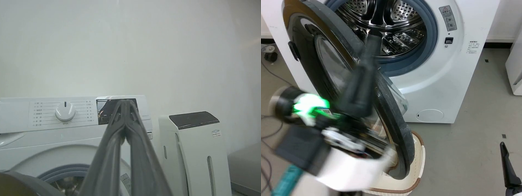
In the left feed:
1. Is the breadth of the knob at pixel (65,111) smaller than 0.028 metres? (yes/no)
no
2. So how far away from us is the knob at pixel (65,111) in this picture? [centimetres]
40.6
